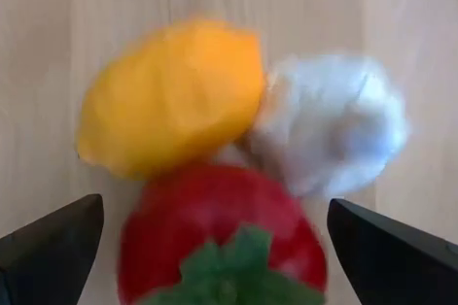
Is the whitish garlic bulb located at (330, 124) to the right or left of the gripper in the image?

right

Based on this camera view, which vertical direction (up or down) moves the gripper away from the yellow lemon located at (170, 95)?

down

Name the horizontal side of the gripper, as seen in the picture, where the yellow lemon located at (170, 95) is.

left

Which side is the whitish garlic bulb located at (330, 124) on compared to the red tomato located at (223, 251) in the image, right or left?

right

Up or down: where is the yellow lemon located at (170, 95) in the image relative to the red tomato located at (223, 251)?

up

